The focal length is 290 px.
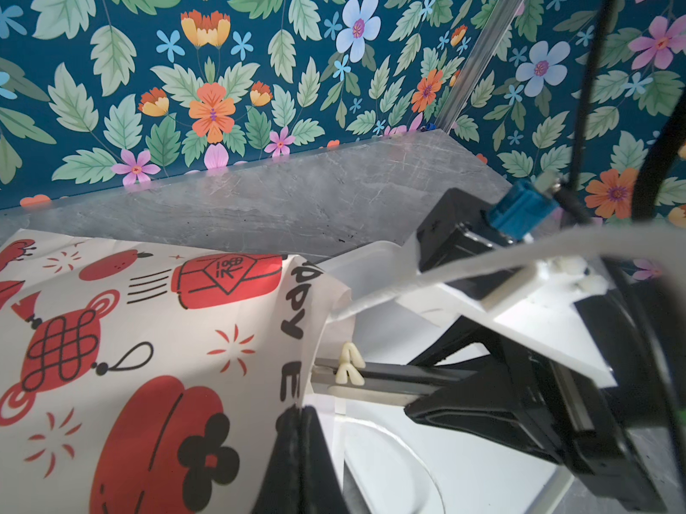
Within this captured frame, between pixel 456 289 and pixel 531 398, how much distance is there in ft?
0.210

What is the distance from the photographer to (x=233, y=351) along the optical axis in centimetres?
15.3

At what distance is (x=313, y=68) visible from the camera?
0.473 metres

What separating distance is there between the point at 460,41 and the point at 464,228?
69.9 centimetres

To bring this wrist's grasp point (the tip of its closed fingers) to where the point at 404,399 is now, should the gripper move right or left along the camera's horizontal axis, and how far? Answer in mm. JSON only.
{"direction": "right", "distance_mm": 52}

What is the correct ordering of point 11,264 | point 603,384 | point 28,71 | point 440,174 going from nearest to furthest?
point 603,384 < point 11,264 < point 28,71 < point 440,174

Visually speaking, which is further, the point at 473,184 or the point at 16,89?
the point at 473,184

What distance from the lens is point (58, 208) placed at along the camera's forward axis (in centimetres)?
32.2

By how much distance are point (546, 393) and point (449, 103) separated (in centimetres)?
76.2

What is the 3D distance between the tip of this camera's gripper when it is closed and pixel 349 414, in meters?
0.218

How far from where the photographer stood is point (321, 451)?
0.073m

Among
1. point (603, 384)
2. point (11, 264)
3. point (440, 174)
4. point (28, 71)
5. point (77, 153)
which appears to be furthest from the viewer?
point (440, 174)

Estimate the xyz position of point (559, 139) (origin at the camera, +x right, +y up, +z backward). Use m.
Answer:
(0.429, 0.221, -0.651)

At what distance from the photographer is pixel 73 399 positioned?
5.66 inches

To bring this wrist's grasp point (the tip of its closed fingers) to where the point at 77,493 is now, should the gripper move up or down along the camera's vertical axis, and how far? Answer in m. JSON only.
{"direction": "down", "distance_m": 0.056}

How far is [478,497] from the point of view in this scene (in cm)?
28.2

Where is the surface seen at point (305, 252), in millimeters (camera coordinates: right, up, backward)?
(-55, 6, -400)

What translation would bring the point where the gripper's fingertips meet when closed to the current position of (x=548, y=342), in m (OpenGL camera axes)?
(0.096, 0.020, -0.037)

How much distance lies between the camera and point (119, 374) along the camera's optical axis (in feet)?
0.491

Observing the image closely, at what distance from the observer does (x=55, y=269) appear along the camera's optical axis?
20.8cm

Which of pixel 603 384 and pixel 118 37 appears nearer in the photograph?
pixel 603 384

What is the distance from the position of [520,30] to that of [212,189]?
68.0 cm

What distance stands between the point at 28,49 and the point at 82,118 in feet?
0.243

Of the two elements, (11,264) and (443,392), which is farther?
(11,264)

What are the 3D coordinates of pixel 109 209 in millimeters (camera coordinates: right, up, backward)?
(-309, 59, -341)

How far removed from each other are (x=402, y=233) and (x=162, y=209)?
1.194ft

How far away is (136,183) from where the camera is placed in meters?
0.399
